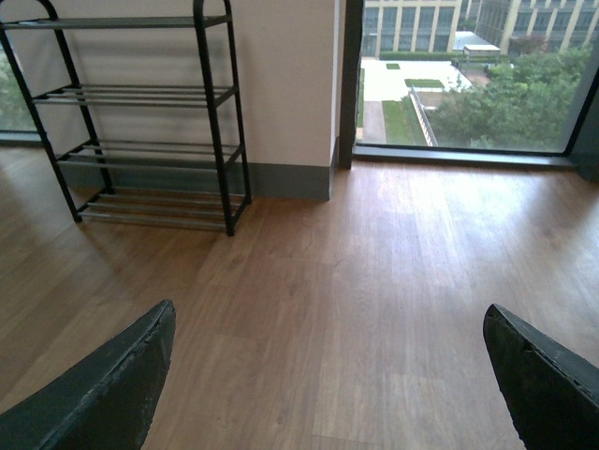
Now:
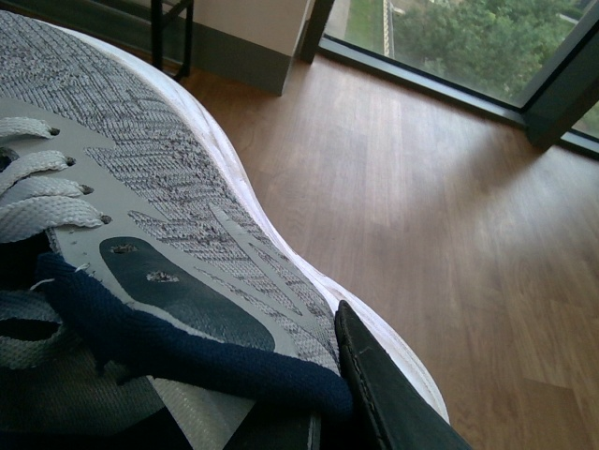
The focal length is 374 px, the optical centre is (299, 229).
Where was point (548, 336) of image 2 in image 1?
out of view
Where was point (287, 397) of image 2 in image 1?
on the gripper
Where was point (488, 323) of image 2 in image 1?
out of view
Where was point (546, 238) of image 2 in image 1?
out of view
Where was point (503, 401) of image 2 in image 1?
out of view
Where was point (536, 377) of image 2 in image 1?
out of view
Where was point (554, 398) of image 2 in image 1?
out of view
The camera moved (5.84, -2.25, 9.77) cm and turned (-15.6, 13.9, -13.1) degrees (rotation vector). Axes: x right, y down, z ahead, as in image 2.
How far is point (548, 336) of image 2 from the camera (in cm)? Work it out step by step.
In image 1: out of view, so can't triangulate
Estimated depth ~ 79.7 cm
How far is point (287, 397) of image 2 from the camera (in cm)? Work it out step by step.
In image 1: it moves with the camera, so can't triangulate
Estimated depth ~ 6.1 cm
